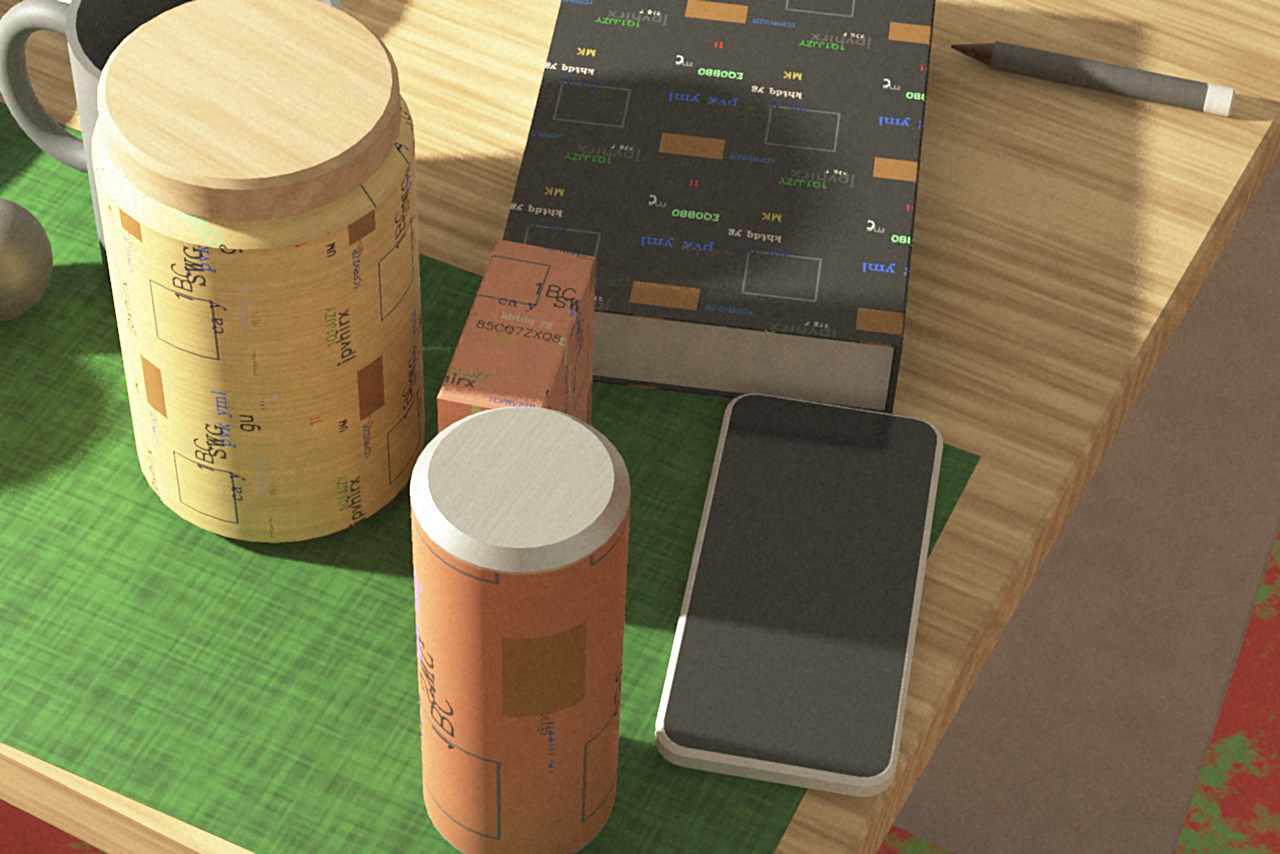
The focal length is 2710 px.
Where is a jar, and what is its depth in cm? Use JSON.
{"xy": [264, 264], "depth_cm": 71.7}
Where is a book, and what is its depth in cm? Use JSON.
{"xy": [735, 189], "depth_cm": 87.2}
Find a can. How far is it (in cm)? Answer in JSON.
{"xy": [520, 628], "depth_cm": 65.2}
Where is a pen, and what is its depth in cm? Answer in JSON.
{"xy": [1102, 76], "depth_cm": 95.4}
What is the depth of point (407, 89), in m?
0.949
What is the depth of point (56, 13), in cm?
83.8
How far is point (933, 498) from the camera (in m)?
0.820
